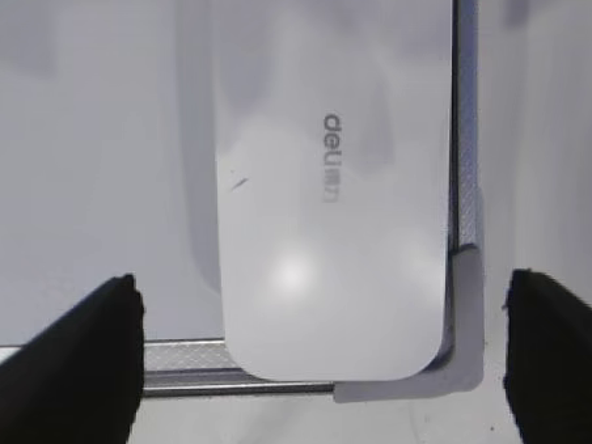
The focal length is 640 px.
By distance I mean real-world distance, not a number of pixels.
how far between point 352,355 and point 364,266
Spell it out.
Answer:
three centimetres
What's the straight distance from point 308,338 over to point 46,180? Spell it out.
Answer:
ten centimetres
how far is it point 85,71 to point 211,428
Spell it out.
Answer:
thirteen centimetres
